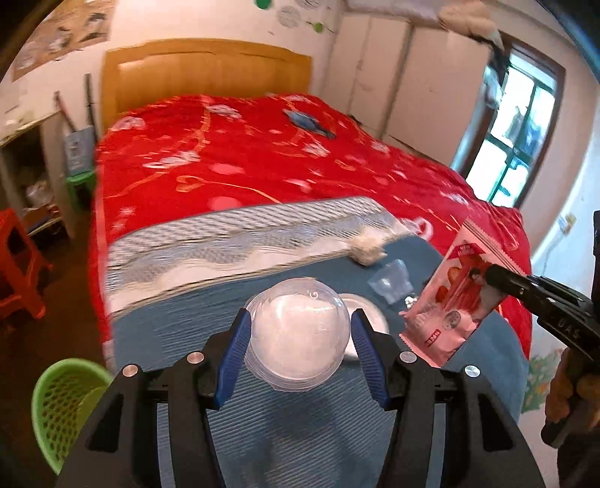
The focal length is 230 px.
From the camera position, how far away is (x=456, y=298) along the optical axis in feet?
0.561

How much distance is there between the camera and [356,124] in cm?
152.6

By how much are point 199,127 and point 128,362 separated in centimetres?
108.2

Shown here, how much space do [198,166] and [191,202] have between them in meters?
0.211

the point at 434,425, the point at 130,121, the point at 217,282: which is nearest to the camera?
the point at 434,425

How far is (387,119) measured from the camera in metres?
1.712

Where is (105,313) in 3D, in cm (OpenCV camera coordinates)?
(-31.5, 9.4, 26.9)

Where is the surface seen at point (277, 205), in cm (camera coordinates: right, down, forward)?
(-4.6, -10.7, 48.4)

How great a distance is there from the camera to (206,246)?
359 millimetres

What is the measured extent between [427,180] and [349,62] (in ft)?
5.241

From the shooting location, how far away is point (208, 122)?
3.296 feet

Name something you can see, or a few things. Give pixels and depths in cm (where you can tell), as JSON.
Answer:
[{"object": "clear plastic dome lid", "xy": [298, 338]}, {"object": "crumpled white tissue", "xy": [368, 250], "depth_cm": 37.4}, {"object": "green mesh basket", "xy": [60, 405]}, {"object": "blue blanket", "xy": [300, 432], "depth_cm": 18.3}, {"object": "white round dish", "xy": [376, 318], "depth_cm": 29.7}]

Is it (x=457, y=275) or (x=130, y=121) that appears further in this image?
(x=130, y=121)

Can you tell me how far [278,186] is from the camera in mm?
554

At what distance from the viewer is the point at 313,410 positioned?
20.6cm

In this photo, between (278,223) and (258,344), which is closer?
(258,344)

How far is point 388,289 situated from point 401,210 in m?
0.382

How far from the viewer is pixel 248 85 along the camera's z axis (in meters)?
1.404
